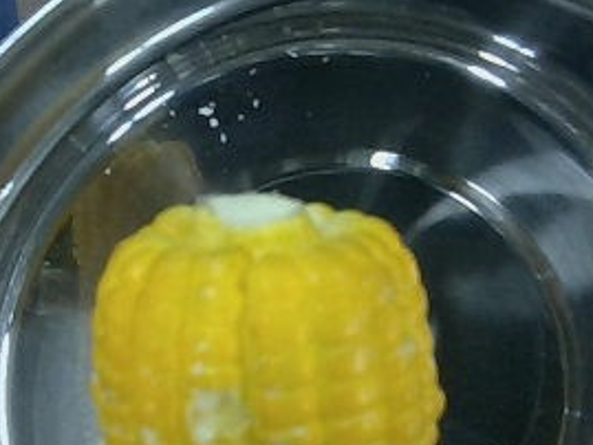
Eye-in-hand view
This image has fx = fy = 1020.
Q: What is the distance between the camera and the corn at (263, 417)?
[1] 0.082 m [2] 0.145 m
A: [2] 0.145 m
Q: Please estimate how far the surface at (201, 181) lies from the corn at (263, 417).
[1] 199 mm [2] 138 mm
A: [2] 138 mm
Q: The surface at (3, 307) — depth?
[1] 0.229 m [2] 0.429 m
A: [1] 0.229 m
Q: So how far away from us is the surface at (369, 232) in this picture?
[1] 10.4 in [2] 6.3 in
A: [2] 6.3 in
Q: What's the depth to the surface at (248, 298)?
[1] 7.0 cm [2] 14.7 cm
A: [2] 14.7 cm
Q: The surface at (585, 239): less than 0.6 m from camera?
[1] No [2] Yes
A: [2] Yes
